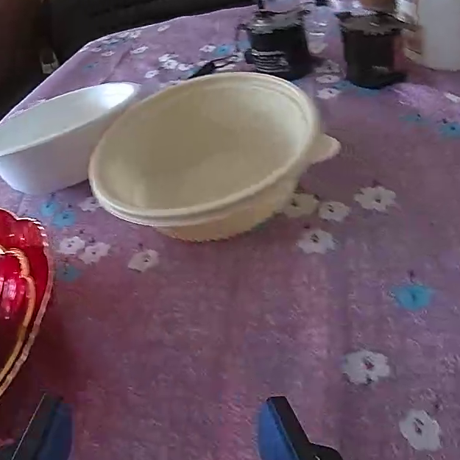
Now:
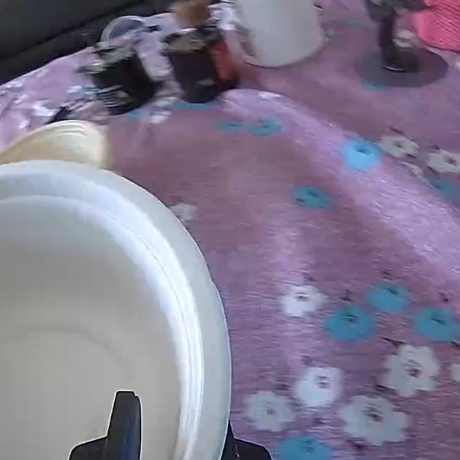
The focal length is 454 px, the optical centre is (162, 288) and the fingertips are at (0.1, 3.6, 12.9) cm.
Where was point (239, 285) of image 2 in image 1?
[459, 284]
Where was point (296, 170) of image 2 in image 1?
out of view
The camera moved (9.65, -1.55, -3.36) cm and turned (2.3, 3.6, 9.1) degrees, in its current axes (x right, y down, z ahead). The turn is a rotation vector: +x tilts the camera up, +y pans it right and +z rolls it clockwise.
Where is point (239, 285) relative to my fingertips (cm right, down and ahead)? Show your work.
Same point in image 1: (459, 284)
Lens distortion: too large to triangulate
Depth by eye ≈ 23.7 cm
Right of the camera = (x - centre x) × depth / focal length = (239 - 162) × 23.7 / 454 = 4.0 cm
Down from the camera = (y - centre y) × depth / focal length = (285 - 288) × 23.7 / 454 = -0.2 cm
From the fingertips = (right, down, depth) - fingertips = (4.0, -0.2, 23.7) - (0.1, 3.6, 12.9) = (3.9, -3.8, 10.8) cm
Between the fingers? no
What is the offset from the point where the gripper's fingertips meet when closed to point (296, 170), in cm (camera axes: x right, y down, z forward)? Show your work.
Same point in image 1: out of view, so can't triangulate
Depth by eye ≈ 27.3 cm
Right of the camera ≈ 8.5 cm
Down from the camera ≈ -7.5 cm
From the fingertips = (right, down, depth) - fingertips = (8.5, -7.5, 27.3) - (0.1, 3.6, 12.9) = (8.4, -11.1, 14.4) cm
Between the fingers? no
